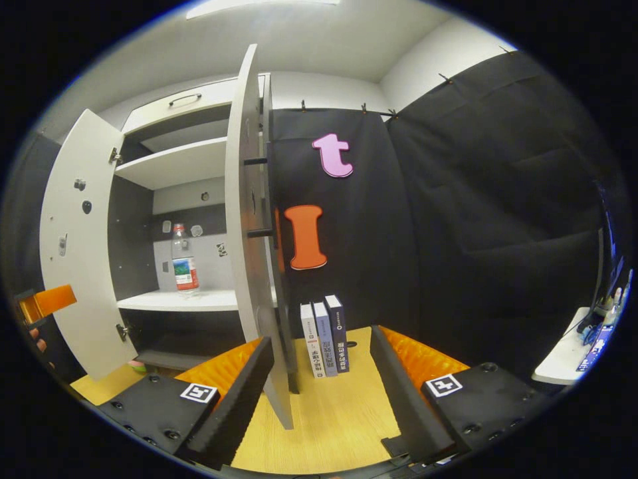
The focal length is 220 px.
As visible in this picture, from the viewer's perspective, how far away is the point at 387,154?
103.1cm

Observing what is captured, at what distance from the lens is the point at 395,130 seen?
1.037m

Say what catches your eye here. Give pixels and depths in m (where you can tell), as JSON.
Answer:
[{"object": "bottle", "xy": [185, 259], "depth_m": 0.504}, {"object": "white side table", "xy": [559, 360]}, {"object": "wooden table", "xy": [333, 419]}]

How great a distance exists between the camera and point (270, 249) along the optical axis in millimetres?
433

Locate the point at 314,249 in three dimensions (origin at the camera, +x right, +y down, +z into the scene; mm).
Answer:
(-22, 52, 942)

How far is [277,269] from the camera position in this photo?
43.2 centimetres

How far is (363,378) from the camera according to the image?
52.4cm

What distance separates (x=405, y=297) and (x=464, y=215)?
1.750 ft

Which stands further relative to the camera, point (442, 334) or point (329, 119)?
point (329, 119)

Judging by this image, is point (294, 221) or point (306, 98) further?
point (306, 98)

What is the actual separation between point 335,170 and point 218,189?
558 millimetres

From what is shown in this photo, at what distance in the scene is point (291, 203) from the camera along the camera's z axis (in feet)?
3.107

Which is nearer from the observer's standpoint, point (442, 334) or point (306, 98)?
point (442, 334)

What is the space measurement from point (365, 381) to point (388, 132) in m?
1.363

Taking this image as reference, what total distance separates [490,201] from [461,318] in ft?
1.894

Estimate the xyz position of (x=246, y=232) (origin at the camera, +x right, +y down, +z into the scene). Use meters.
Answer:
(-0.084, -0.009, 0.234)

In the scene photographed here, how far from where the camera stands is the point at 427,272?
3.063 ft

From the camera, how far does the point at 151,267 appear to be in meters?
0.650
